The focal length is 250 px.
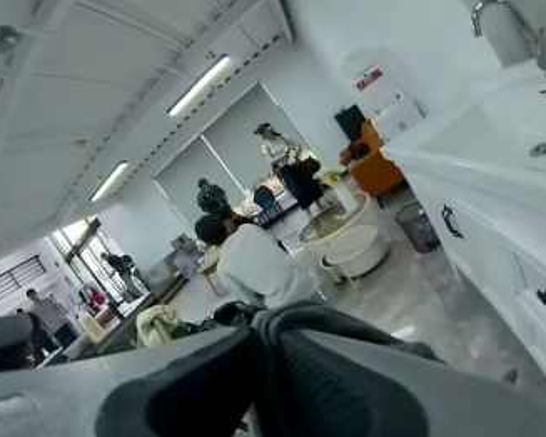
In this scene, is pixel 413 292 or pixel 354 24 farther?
pixel 354 24

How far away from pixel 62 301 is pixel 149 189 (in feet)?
12.658

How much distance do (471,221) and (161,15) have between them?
3.109m

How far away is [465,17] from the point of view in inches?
25.23

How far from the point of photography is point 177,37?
2.581 meters

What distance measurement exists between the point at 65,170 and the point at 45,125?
56.07 inches

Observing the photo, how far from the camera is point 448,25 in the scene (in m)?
0.760

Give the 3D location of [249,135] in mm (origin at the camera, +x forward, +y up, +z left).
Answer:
(5314, 1806, 504)

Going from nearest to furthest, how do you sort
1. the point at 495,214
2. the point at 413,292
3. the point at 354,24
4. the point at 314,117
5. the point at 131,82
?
the point at 495,214 < the point at 413,292 < the point at 354,24 < the point at 131,82 < the point at 314,117

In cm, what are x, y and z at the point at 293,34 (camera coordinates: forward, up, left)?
(420.8, 357.2, -41.6)

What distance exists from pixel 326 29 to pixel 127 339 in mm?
3638

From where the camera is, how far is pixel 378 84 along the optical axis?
1658mm

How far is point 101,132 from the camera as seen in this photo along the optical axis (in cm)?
327.1

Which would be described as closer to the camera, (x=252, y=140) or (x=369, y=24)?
(x=369, y=24)

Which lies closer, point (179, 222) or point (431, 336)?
point (431, 336)

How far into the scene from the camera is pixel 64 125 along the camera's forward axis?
247.9cm

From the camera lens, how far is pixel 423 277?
1381 mm

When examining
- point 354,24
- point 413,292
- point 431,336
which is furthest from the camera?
point 354,24

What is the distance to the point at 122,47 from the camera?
2111mm

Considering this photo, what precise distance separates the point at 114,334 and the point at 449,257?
235.1 centimetres

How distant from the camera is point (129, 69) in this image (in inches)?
98.70

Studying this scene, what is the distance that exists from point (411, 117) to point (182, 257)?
5.909 metres

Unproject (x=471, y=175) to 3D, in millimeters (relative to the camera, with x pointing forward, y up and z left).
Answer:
(412, 78, -382)
